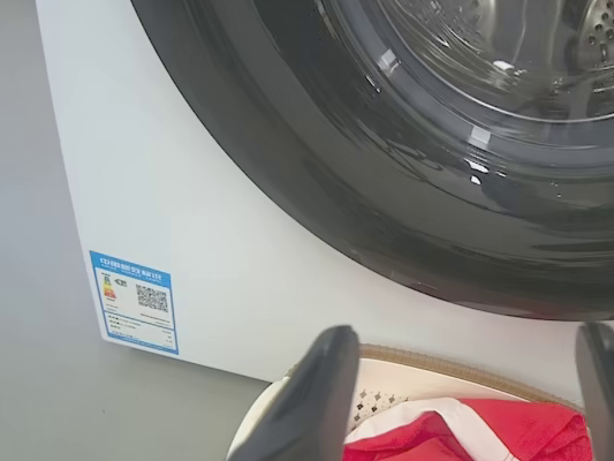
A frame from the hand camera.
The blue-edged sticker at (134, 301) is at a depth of 53.8 cm.
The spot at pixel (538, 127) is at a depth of 33.6 cm.
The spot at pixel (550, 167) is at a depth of 33.6 cm.
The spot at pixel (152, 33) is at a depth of 33.5 cm.
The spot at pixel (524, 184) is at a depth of 33.8 cm.
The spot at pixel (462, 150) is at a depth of 35.1 cm.
